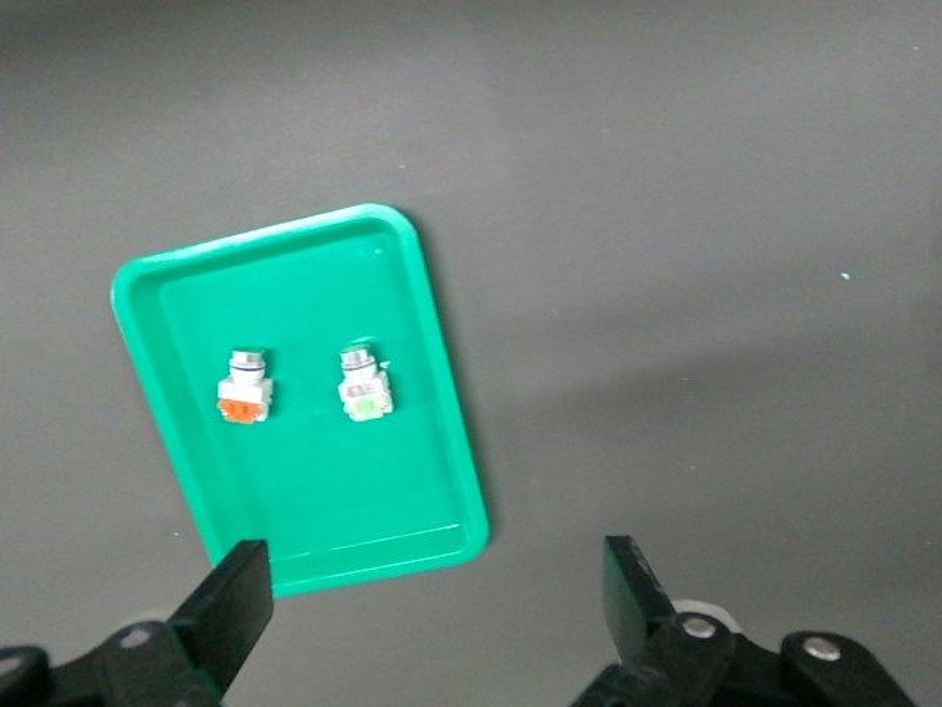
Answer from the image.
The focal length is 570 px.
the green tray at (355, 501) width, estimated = 26.4 centimeters
